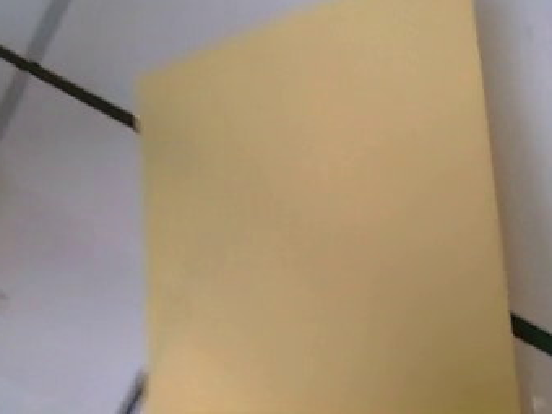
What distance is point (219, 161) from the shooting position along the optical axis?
17.1cm

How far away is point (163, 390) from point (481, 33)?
0.377 feet

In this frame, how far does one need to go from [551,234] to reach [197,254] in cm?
8.5

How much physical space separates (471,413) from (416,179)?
0.171ft

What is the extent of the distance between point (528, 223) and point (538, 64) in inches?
1.38

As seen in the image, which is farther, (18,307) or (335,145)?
(18,307)

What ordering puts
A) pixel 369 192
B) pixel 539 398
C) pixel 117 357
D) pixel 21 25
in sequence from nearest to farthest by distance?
pixel 539 398 < pixel 369 192 < pixel 117 357 < pixel 21 25

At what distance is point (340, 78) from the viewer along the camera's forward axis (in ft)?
0.525

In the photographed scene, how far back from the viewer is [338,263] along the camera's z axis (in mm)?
149

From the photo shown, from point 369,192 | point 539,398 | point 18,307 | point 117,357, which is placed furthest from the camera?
point 18,307

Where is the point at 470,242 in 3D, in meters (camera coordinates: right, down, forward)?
(0.041, 0.008, 0.137)

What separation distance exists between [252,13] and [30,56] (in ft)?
0.275

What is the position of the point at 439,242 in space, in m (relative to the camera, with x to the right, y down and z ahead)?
(0.035, 0.008, 0.139)

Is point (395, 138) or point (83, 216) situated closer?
point (395, 138)

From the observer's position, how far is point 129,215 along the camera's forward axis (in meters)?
0.181

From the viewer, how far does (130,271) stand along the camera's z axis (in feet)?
0.577

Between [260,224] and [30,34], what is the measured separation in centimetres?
11.6

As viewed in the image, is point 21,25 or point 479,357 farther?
point 21,25

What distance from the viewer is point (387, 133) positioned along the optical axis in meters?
0.151

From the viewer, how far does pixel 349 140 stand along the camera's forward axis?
6.10 inches

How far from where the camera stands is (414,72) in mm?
151

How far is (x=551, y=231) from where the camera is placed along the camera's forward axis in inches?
5.13

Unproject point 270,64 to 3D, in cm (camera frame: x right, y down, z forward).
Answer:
(-0.1, -3.6, 17.1)
